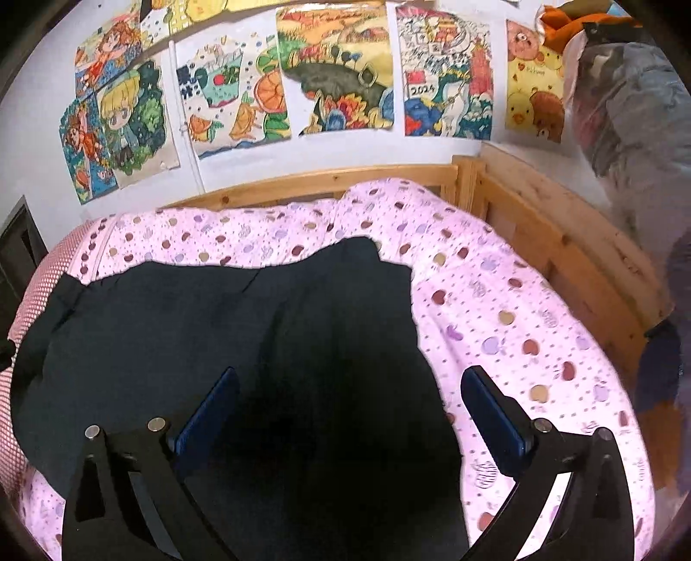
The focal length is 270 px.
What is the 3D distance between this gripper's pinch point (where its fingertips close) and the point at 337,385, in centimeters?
2.9

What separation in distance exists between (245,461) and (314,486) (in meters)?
0.04

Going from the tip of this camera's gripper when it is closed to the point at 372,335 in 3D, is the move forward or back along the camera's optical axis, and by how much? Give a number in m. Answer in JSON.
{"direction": "forward", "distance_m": 0.038}

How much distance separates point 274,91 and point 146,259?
1.501 feet

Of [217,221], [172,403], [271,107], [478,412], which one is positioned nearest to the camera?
[478,412]

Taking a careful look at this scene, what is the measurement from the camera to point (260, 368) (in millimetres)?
166

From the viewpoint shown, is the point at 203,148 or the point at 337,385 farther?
the point at 203,148

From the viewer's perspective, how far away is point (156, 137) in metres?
0.49

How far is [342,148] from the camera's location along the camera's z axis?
23.09 inches

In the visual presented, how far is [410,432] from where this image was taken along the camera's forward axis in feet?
0.41

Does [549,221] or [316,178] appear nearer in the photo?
[549,221]

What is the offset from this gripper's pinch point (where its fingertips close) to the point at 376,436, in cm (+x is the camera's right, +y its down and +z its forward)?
(1.4, 3.9, -0.2)

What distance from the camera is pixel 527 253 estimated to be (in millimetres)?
435

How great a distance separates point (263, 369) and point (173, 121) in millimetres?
700

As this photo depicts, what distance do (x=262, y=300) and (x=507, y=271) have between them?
275 millimetres

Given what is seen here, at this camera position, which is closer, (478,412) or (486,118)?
(478,412)

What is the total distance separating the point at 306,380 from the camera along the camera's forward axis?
0.516 ft

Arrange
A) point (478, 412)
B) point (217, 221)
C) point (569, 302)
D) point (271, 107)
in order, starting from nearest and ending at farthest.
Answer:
point (478, 412), point (569, 302), point (217, 221), point (271, 107)

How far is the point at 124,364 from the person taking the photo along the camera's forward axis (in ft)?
0.47

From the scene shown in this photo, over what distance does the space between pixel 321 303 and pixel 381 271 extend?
0.05 metres

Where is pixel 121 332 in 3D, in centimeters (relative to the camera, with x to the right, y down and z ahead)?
(-18.5, 3.3, 16.1)

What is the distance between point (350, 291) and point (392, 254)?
17.2 centimetres

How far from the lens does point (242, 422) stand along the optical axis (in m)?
0.14

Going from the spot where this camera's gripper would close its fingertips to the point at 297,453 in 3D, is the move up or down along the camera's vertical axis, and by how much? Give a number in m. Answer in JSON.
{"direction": "down", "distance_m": 0.053}

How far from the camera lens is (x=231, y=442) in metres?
0.13

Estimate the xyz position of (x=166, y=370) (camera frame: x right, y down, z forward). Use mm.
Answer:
(-126, 54, 149)

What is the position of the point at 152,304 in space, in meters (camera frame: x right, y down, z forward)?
(-0.165, 0.010, 0.183)
